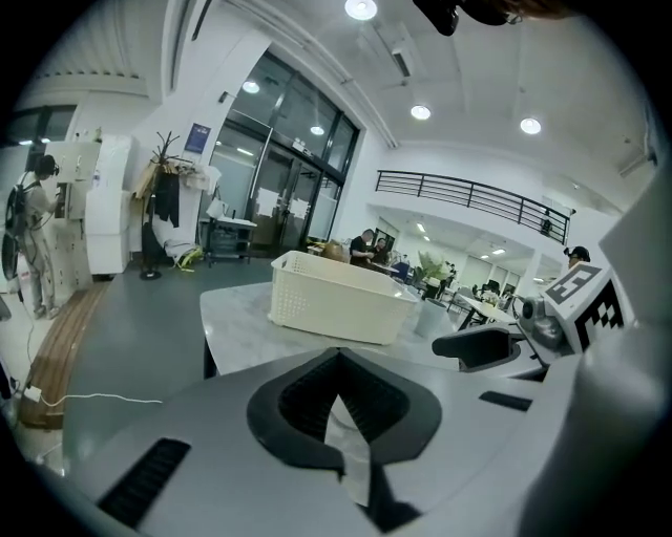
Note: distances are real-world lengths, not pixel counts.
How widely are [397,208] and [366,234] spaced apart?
254.0 cm

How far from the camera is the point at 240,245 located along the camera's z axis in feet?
9.54

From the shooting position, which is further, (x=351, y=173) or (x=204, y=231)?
(x=351, y=173)

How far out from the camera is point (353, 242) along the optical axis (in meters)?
2.83

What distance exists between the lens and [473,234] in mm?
3908

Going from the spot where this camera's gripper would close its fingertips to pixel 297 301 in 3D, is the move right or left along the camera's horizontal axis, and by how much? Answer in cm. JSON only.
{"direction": "left", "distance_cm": 8.9}

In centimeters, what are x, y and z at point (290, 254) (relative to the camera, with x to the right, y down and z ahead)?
(-14.3, -5.3, 48.6)

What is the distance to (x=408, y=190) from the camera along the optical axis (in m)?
4.39

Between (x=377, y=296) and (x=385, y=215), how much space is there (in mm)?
6197

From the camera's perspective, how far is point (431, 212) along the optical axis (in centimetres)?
398.9

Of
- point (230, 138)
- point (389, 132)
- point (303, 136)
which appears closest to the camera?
point (230, 138)

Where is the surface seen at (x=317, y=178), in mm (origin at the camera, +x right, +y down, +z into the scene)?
(-469, -2366, 3707)

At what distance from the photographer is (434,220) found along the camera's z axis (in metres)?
4.34

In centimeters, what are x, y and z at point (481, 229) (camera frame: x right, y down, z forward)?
(382.6, -111.5, 325.7)

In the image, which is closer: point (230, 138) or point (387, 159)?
point (230, 138)

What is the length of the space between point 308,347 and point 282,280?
0.489 feet

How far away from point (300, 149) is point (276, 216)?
1619 millimetres

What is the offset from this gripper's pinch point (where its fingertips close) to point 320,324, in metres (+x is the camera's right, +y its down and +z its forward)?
(-0.042, 0.067, 0.236)

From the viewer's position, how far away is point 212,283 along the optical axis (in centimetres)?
176.2

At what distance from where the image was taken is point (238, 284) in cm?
199.8

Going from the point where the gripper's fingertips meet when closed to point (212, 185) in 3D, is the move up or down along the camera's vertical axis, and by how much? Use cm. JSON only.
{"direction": "up", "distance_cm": 132.9}

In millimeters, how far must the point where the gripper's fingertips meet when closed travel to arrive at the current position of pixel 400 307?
273

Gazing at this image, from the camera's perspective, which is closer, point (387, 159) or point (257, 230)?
point (257, 230)

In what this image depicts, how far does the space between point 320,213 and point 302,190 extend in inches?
34.13

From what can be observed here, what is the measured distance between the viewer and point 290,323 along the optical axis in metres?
0.34

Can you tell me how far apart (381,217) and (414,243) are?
1773mm

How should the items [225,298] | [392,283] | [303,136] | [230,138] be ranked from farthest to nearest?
[303,136] > [230,138] > [392,283] > [225,298]
